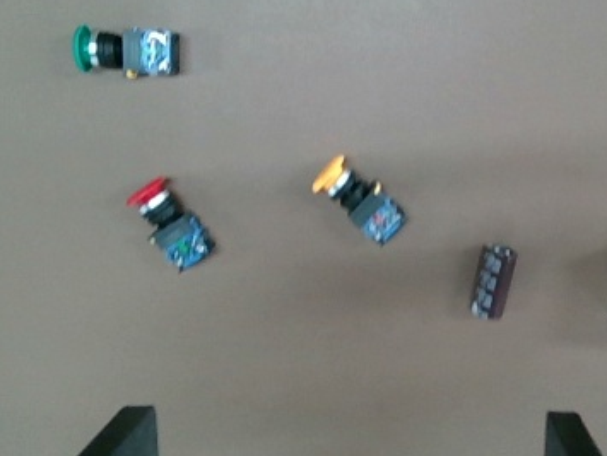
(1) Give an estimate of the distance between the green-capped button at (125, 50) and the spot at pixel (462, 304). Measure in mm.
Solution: About 362 millimeters.
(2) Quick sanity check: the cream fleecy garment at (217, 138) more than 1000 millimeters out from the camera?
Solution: I can't answer that: there isn't a cream fleecy garment in the photo.
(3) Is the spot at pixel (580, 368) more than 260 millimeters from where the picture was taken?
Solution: yes
